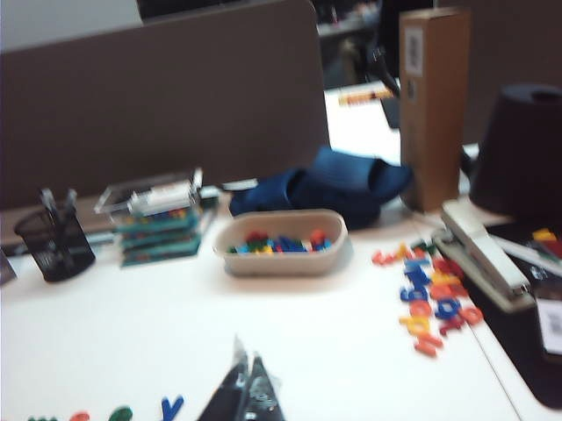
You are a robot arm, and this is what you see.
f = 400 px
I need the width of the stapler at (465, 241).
Roughly 52 mm.

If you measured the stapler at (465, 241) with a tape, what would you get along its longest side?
close to 147 mm

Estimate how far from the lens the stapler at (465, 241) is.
492 mm from the camera.

